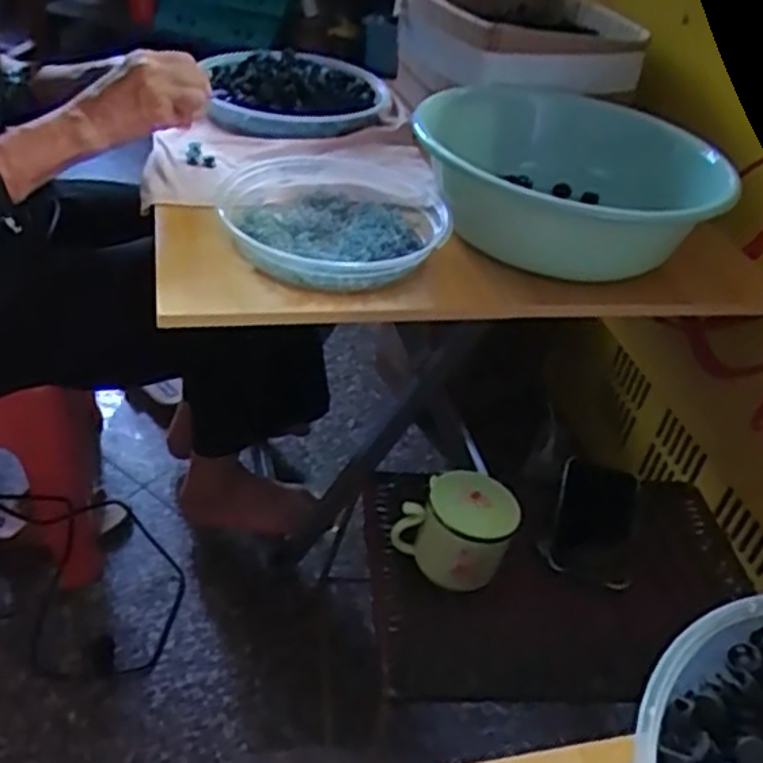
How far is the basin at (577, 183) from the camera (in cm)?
85.6
